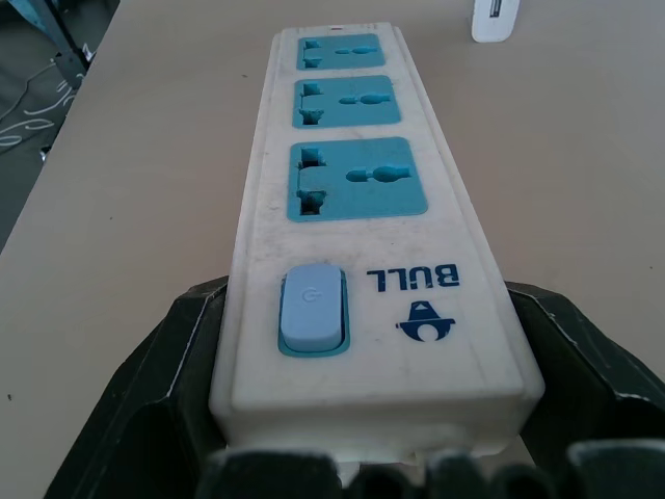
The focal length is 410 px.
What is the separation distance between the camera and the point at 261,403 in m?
0.07

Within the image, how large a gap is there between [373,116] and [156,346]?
0.09 meters

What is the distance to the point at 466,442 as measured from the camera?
0.07m

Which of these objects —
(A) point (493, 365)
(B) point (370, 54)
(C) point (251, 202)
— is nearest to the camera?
(A) point (493, 365)

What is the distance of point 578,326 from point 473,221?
1.19 inches

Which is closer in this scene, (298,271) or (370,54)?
(298,271)

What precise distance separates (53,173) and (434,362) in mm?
195

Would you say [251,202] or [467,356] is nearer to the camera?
[467,356]

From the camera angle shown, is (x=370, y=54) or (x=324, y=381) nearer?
(x=324, y=381)

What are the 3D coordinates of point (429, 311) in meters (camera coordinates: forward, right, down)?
(0.074, 0.018, 0.011)

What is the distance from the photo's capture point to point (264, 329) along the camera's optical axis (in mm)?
73

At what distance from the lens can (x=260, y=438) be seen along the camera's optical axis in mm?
69

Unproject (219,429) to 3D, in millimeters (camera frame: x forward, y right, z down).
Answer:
(67, -18, 30)

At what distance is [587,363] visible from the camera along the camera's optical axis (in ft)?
0.20

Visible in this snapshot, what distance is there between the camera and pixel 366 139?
11.3 centimetres

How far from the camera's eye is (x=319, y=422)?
0.07m

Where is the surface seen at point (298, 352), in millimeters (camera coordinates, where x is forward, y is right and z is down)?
(69, -5, 18)

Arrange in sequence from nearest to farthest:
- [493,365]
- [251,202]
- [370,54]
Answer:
[493,365] → [251,202] → [370,54]

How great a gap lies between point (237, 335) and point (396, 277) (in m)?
0.03

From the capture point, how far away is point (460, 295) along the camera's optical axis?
0.247ft

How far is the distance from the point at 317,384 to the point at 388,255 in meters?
0.03

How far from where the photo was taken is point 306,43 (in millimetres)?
161
